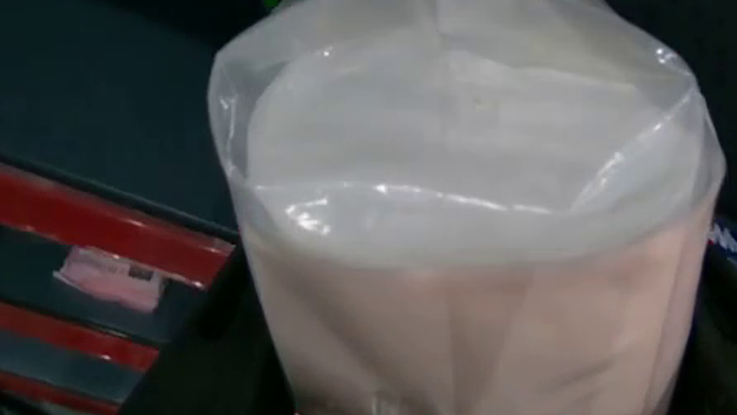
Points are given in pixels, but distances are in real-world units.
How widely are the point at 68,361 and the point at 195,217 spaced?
0.88 m

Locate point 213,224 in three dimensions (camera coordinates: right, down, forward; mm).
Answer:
(-96, 11, 351)

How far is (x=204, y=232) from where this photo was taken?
0.35m

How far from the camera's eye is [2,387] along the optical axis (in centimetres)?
106.6

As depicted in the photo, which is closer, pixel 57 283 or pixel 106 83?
pixel 106 83

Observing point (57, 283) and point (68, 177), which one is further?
point (57, 283)

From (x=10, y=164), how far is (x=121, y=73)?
0.09 m

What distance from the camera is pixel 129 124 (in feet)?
1.20

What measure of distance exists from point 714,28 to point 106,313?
2.375 ft

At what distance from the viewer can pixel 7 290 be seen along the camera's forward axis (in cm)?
68.8

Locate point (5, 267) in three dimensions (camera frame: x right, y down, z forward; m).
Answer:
(-0.433, 0.071, 0.697)

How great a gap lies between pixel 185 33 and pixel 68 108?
0.10 metres

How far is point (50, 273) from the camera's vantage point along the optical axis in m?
0.70

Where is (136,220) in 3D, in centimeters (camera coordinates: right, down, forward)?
(-14.0, 0.8, 34.5)

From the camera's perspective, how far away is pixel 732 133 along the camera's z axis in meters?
0.50

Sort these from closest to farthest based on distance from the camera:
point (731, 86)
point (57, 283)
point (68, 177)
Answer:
point (68, 177) < point (731, 86) < point (57, 283)

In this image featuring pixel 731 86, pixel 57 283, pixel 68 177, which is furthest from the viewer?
pixel 57 283

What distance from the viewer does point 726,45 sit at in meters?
0.45

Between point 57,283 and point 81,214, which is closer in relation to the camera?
point 81,214

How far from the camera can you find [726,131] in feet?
1.64

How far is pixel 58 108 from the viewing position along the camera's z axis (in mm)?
358

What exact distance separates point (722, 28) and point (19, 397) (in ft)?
4.07

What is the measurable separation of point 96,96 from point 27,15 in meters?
0.07
